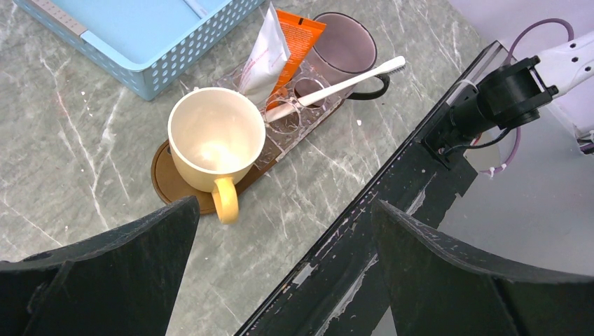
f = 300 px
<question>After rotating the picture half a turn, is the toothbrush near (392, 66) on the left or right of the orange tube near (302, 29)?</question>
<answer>left</answer>
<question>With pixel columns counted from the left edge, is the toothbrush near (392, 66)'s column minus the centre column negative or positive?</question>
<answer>positive</answer>
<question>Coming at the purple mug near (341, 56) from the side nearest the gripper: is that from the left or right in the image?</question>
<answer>left</answer>
